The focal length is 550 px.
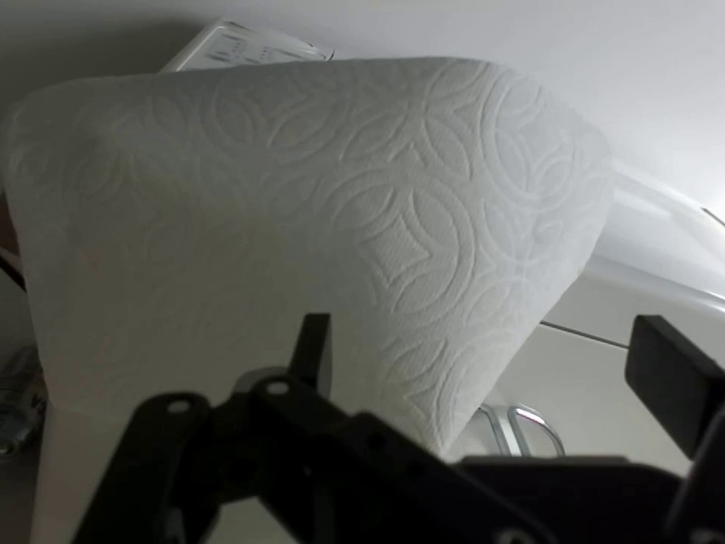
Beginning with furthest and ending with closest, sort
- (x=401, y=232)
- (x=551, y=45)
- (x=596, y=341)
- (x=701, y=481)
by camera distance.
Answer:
(x=551, y=45) → (x=596, y=341) → (x=401, y=232) → (x=701, y=481)

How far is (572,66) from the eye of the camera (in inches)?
19.58

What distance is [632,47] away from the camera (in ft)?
1.607

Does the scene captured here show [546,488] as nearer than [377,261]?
Yes

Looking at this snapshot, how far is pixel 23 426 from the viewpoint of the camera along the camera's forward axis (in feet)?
1.889

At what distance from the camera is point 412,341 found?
199mm

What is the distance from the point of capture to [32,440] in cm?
59.7

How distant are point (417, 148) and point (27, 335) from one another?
0.614 metres

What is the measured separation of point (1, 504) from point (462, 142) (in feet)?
1.983

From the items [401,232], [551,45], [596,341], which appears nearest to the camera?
[401,232]

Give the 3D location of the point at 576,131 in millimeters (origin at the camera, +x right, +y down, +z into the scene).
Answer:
(81, -54, 210)

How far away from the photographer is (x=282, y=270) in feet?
0.649

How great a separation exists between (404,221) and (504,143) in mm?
47

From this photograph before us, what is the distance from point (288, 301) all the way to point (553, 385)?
16.9cm

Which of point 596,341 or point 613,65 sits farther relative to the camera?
point 613,65

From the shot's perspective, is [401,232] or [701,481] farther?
[401,232]

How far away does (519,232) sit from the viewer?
203mm

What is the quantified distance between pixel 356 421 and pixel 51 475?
0.938 feet

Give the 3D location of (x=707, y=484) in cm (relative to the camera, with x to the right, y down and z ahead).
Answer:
(4.9, 3.0, 7.8)

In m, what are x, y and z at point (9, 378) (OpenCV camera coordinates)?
(-0.384, 0.117, 0.610)

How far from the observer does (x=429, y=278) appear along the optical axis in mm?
197

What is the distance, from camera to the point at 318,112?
19.8 cm

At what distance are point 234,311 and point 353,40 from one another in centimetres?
34.9
